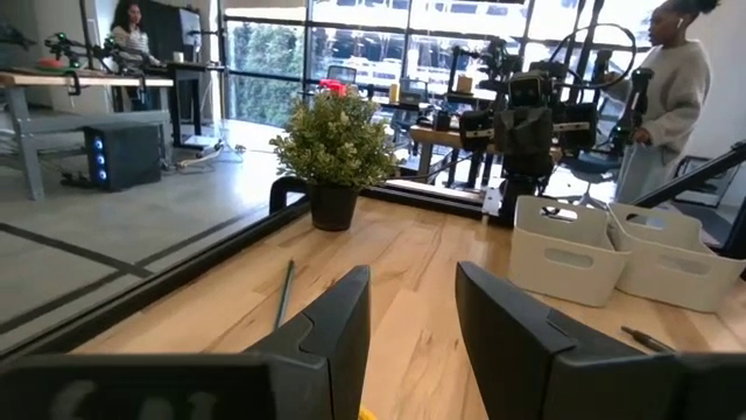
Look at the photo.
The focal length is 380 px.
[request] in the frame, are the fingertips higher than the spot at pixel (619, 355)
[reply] Yes.
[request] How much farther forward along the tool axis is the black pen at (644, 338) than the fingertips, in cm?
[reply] About 25.1 cm along the axis.
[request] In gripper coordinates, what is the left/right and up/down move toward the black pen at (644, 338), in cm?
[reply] Shift 28.8 cm to the right and 21.9 cm down.
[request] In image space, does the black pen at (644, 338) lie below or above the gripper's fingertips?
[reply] The black pen at (644, 338) appears below the gripper's fingertips in the camera image.
